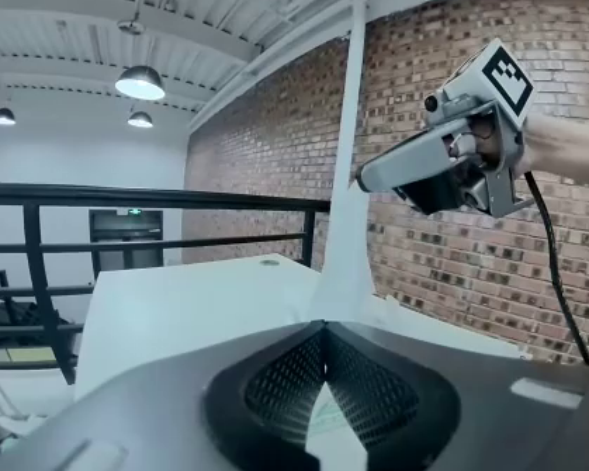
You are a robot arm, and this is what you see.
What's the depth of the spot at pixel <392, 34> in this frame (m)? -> 0.97
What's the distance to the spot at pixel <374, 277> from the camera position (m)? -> 1.25
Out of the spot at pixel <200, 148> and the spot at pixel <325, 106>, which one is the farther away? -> spot at pixel <200, 148>
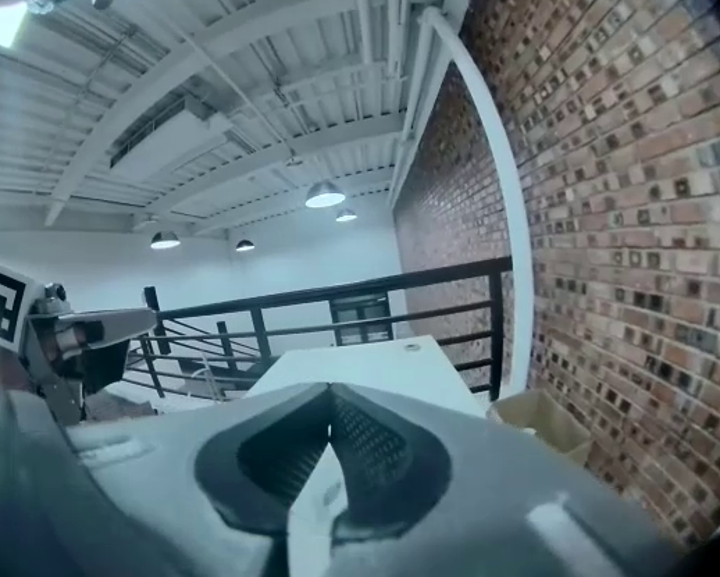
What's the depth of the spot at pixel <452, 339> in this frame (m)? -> 1.14
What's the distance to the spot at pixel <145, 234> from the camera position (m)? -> 3.03
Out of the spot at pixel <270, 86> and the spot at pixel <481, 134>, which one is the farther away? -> spot at pixel <270, 86>
